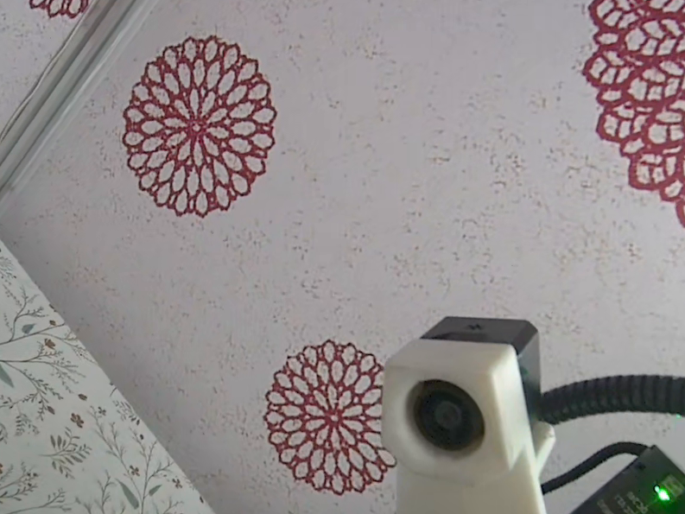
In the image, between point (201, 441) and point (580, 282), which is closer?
point (580, 282)

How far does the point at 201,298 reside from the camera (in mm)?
714

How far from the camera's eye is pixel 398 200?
0.669 metres

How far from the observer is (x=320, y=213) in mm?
684

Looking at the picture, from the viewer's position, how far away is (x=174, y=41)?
2.329 feet

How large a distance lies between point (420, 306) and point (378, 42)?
0.277 metres

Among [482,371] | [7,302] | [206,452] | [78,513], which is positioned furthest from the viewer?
[206,452]

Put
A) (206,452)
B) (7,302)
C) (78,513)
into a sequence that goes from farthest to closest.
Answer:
(206,452), (7,302), (78,513)

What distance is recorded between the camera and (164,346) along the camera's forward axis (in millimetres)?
722

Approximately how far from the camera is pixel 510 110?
647mm

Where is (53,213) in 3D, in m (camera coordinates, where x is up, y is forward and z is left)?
(0.056, 0.745, 0.397)

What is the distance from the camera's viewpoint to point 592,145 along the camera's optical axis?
63.7 cm

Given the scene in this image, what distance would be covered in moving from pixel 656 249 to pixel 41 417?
62.8 centimetres

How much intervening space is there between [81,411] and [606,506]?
1.708 ft

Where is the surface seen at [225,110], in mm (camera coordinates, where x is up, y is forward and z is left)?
(166, 702, 147)

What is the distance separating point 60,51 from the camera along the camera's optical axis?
70.4cm

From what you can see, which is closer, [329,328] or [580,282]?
[580,282]

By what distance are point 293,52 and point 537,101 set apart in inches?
10.57

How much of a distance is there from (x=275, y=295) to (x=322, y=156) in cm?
16.3

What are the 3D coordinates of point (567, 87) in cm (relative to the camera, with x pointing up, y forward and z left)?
(15.7, 63.8, -21.9)

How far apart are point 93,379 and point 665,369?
0.609 m

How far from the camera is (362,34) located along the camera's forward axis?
66.9 centimetres
